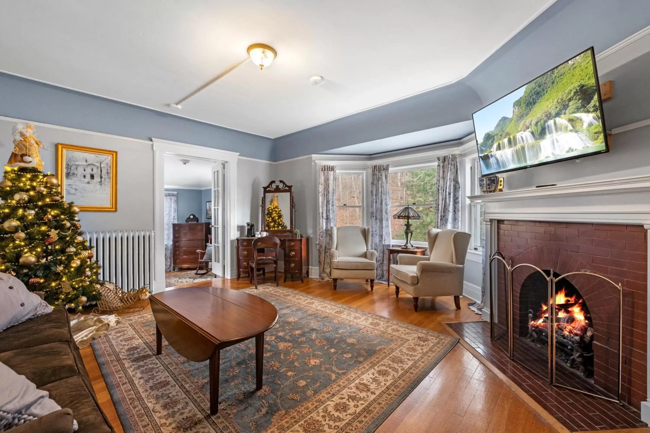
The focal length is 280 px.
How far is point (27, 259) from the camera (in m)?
2.551
